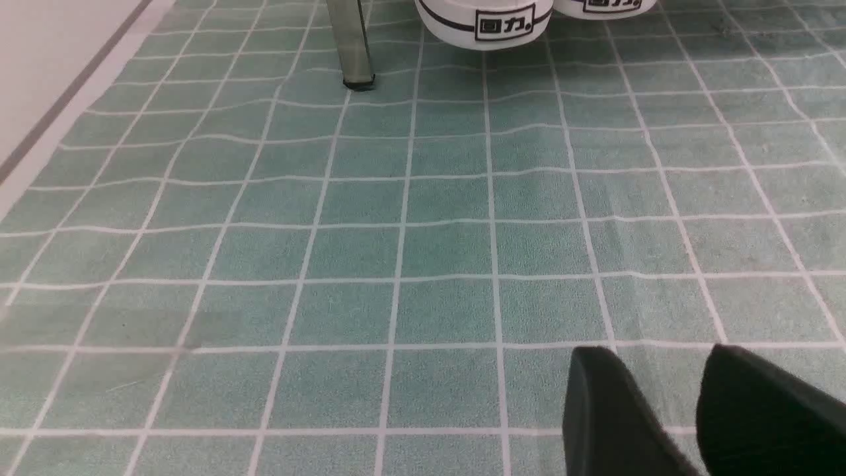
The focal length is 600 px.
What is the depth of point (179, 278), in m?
0.299
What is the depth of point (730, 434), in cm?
10.3
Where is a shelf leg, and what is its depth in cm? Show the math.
Position in the image: (349, 45)
Opposite edges: (336, 47), (367, 41)
Size in pixels = √((367 − 336)² + (47 − 41)²) = 32 px
Physical size ≈ 2.2 cm
Depth = focal length × physical size ÷ size in pixels = 600 × 2.2 ÷ 32 = 41.2 cm
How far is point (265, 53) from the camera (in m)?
0.463
